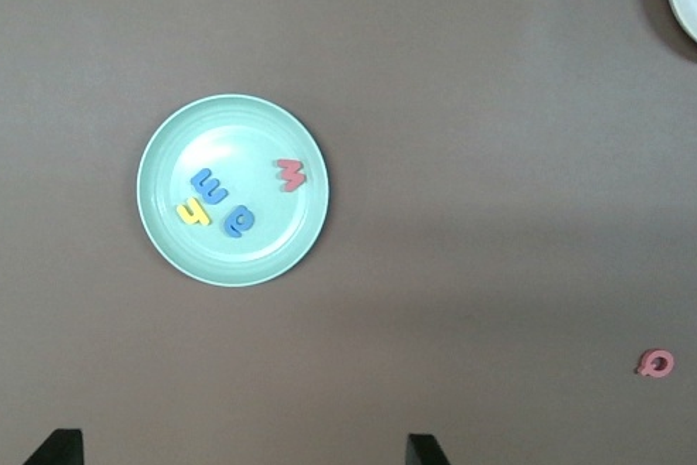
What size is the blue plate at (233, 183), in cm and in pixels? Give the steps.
Actual span ~ 19.9 cm
Edges: (232, 95), (232, 286)
Span in the image = 286 - 95 = 191 px
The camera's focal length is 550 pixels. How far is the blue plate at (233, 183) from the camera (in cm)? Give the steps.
Depth = focal length * actual span / span in the image = 550 * 19.9 / 191 = 57.3 cm
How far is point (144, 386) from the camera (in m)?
0.63
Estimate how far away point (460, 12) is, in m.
0.56
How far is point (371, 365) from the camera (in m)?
0.63
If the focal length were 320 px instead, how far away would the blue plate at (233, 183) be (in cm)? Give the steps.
Depth = focal length * actual span / span in the image = 320 * 19.9 / 191 = 33.3 cm
